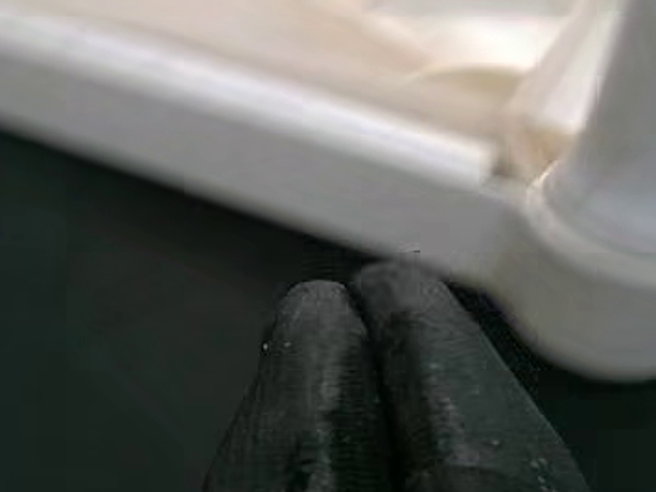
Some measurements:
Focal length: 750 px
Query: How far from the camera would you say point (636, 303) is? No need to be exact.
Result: Around 20 centimetres.
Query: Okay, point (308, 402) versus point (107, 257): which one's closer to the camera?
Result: Point (308, 402) is nearer the lens.
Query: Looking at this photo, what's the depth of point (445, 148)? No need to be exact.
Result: 23 centimetres from the camera.
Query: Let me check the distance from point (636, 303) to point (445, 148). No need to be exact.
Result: About 7 centimetres.
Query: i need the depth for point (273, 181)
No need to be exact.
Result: 25 centimetres or so.
